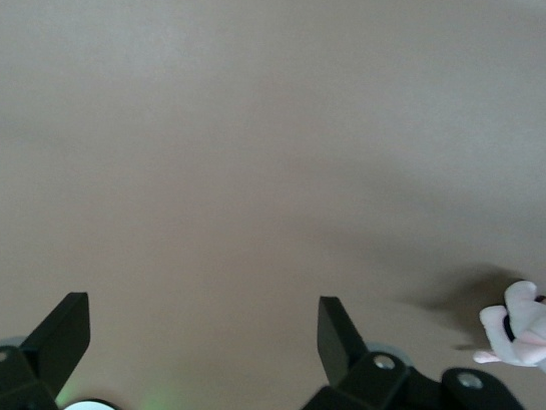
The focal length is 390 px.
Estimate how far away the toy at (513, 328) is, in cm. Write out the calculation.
Actual size ≈ 11.7 cm
Endpoints: (509, 362), (521, 281)
Size in pixels = √((521 - 509)² + (362 - 281)²) = 82 px
Distance from the camera = focal length × actual size / size in pixels = 390 × 11.7 / 82 = 55.6 cm
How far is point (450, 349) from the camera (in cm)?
60.8
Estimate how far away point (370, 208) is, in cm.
58.1
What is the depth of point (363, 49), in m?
0.542
